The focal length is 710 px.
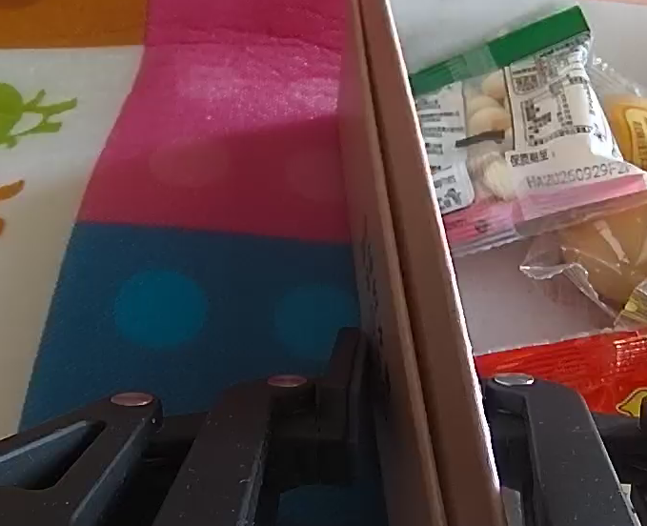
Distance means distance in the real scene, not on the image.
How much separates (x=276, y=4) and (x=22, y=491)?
0.741 feet

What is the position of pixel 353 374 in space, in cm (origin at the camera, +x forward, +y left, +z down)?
(11.5, -0.5, 1.8)

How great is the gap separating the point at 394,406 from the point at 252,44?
0.18 m

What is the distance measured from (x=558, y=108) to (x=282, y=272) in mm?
85

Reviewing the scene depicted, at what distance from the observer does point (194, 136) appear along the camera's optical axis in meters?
0.22

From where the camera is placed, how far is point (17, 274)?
18.4 centimetres

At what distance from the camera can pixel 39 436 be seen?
0.277 feet

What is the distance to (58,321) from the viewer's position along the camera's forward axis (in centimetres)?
17.5

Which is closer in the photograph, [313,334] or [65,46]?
[313,334]

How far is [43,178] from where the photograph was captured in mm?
210

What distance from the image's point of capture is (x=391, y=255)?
4.70 inches

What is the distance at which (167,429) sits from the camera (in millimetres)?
93

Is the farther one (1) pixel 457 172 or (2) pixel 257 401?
(1) pixel 457 172

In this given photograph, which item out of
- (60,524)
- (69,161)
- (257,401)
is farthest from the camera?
(69,161)

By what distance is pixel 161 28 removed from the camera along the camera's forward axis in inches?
10.20

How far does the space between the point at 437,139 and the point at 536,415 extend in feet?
0.37

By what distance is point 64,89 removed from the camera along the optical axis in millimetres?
250

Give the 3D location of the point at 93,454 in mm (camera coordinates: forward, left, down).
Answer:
(81, 28, 23)

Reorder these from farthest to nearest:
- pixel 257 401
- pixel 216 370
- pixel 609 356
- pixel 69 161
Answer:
1. pixel 69 161
2. pixel 216 370
3. pixel 609 356
4. pixel 257 401

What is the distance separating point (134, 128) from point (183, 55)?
4.4 cm

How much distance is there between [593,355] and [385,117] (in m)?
0.07

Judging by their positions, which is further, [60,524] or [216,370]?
[216,370]

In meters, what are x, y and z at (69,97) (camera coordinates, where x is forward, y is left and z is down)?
(0.247, 0.095, -0.059)
